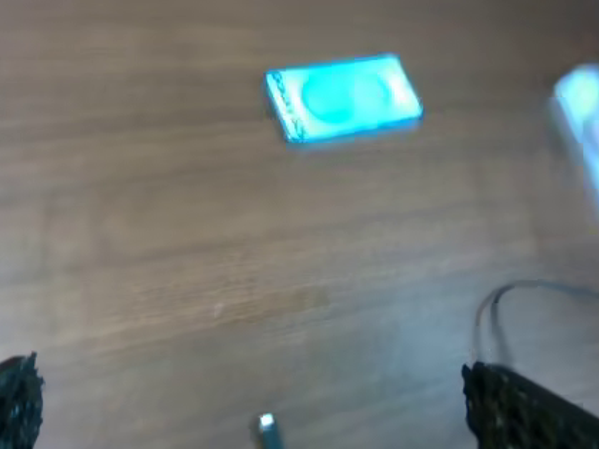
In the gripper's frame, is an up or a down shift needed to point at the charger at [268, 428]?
You'd move down.
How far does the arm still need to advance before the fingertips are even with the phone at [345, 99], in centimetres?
Estimated 33.9 centimetres.
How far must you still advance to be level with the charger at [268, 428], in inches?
Something like 5.4 inches.
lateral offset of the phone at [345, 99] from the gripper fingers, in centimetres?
For the phone at [345, 99]: 7.0 centimetres right.
